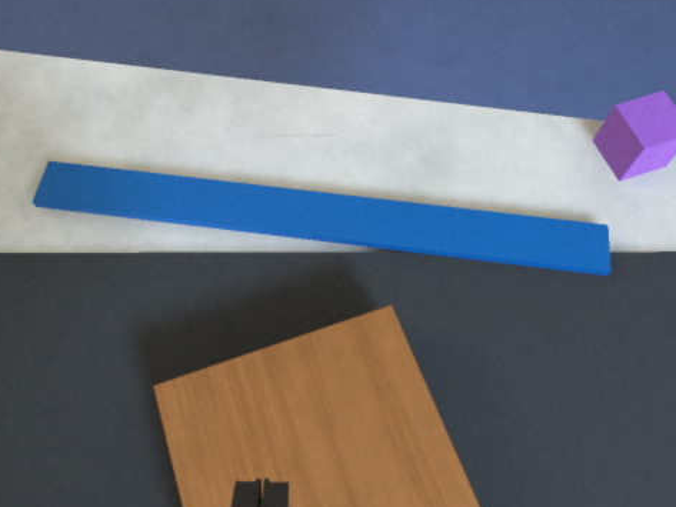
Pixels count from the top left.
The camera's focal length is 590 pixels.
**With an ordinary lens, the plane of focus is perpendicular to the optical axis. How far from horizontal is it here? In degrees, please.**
Approximately 27°.

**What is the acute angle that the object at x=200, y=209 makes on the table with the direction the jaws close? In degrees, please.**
Approximately 7°.

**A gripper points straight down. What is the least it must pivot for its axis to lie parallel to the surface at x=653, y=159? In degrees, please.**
Approximately 0°.

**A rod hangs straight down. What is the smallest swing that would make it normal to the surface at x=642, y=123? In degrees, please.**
Approximately 0°.

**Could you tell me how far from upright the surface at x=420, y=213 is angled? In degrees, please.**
Approximately 90°.

